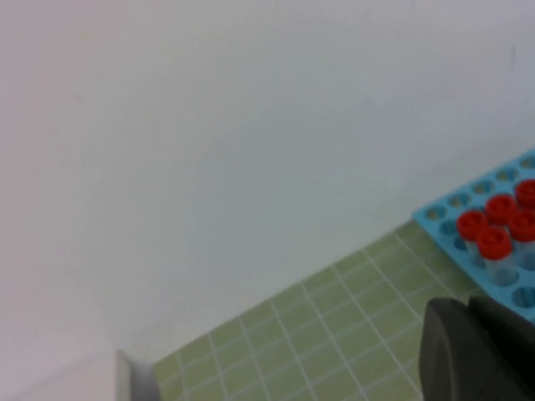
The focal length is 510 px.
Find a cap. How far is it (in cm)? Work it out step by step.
Position in the image: (495, 246)
Endpoints: (486, 228), (501, 258)
Span in the image = sqrt((501 - 486)**2 + (258 - 228)**2) = 34 px
Real span ~ 3.3 cm
Depth = focal length * real span / span in the image = 510 * 3.3 / 34 = 49.5 cm
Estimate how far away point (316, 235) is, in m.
0.717
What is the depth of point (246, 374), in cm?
65.3
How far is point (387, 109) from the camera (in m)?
0.656
